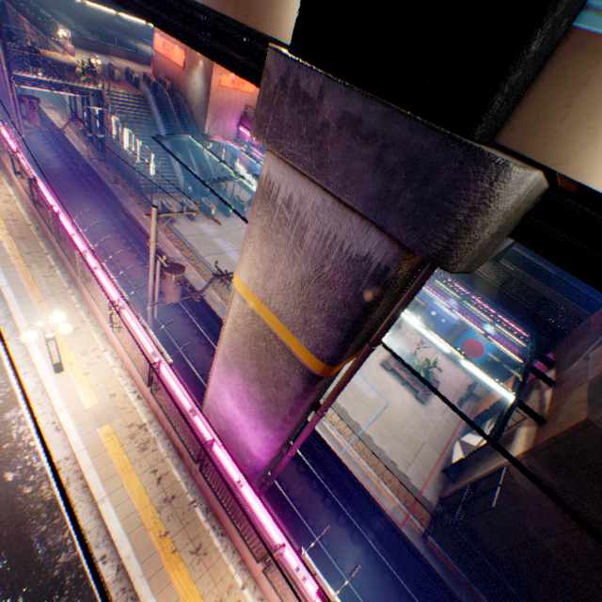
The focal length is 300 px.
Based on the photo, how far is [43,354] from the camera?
9203 mm

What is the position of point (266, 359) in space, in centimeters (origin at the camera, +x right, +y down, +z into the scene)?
(-81, 139, 714)

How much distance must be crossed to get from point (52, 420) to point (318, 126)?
32.4 ft

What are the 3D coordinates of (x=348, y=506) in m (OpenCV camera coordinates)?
(2.50, 10.81, 15.83)

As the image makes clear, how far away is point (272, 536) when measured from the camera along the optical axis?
7594 mm

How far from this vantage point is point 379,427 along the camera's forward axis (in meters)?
18.7

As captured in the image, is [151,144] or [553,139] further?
[151,144]

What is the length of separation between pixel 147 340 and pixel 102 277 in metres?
3.05

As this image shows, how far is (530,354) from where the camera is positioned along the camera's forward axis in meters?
17.2

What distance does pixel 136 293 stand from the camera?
21.4 meters

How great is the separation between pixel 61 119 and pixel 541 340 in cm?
5261

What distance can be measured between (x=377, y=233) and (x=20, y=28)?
65.6m

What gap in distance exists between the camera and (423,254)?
389 cm

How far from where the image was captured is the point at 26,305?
10188 mm

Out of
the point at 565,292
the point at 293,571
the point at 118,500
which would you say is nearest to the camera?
the point at 293,571

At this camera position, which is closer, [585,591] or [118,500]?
[118,500]

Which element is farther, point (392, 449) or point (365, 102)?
point (392, 449)

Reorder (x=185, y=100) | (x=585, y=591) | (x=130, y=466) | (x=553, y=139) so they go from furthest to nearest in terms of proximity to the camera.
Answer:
(x=185, y=100), (x=585, y=591), (x=130, y=466), (x=553, y=139)

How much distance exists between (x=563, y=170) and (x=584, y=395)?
13.6 m

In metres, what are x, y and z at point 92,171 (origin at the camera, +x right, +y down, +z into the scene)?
(-20.87, -12.96, 30.16)

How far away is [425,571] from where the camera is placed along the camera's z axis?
567 inches

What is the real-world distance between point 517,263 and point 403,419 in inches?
1011

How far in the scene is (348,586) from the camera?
13320 millimetres
